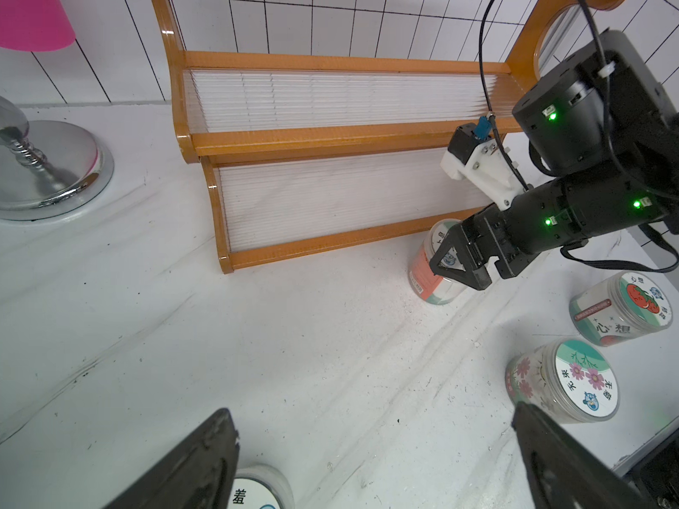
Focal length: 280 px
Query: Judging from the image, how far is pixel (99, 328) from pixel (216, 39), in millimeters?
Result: I get 417 mm.
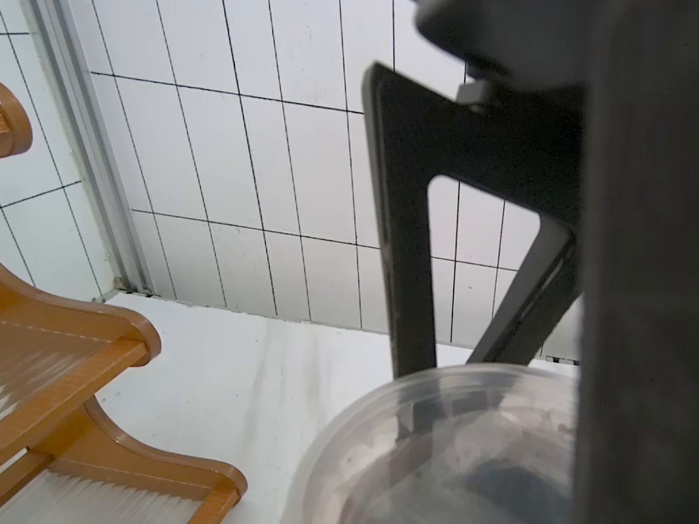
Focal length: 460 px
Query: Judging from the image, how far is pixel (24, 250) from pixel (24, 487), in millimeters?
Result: I get 336 mm.
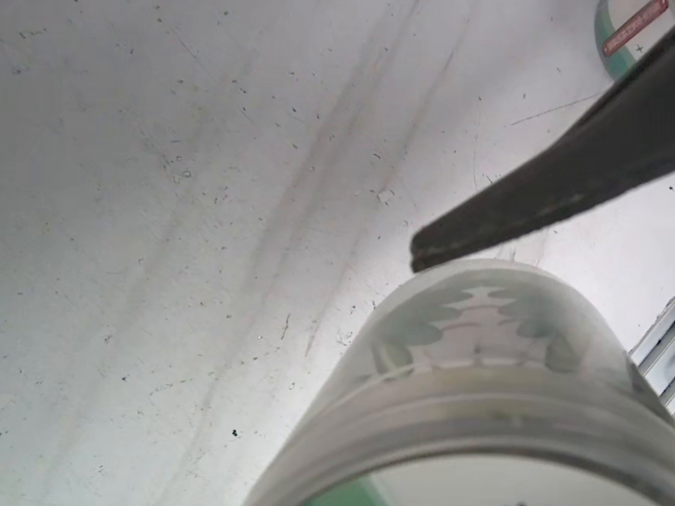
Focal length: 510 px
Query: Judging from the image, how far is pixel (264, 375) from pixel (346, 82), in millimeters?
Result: I get 159 mm.
